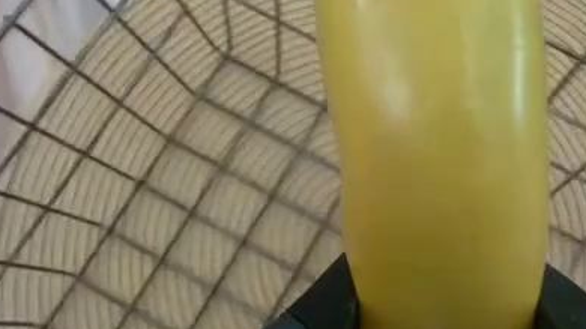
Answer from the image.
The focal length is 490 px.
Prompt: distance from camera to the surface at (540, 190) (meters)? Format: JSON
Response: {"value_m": 0.070}

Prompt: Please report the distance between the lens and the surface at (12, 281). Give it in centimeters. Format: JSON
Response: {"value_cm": 24.1}

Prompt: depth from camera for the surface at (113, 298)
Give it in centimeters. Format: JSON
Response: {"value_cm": 23.3}

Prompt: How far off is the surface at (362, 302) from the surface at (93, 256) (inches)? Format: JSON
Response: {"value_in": 7.5}

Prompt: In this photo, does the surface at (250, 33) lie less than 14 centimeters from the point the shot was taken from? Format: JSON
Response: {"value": false}

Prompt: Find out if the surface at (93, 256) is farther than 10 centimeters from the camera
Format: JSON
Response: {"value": true}

